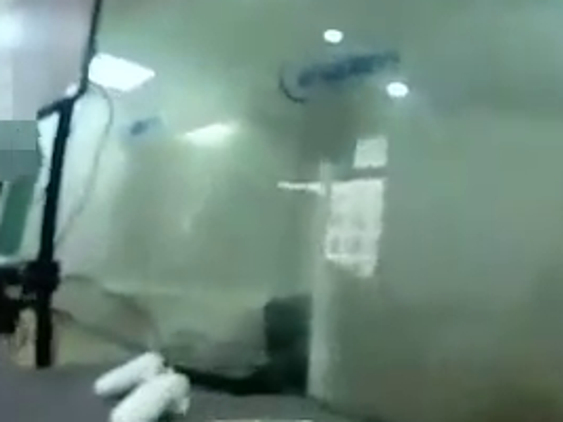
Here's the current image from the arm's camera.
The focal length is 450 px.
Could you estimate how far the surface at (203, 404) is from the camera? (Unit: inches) about 22.0 inches
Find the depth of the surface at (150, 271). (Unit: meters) about 1.018 meters
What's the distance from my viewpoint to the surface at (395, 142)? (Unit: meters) about 0.639 meters
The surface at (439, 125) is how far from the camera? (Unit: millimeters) about 594 millimeters
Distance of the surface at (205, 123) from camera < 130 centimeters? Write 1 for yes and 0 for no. 1
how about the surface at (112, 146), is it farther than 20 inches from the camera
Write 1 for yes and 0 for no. 1
